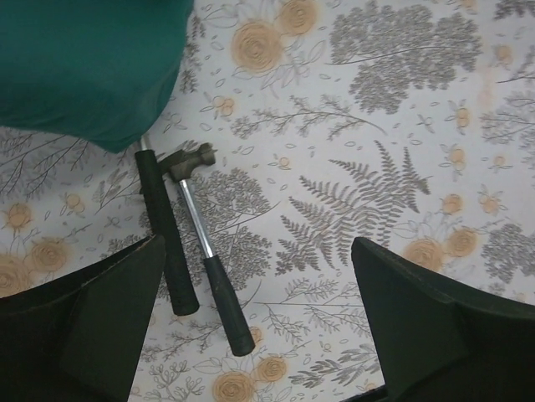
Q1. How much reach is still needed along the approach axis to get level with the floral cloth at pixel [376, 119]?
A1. 0.151 meters forward.

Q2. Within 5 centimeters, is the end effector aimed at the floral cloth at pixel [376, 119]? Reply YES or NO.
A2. NO

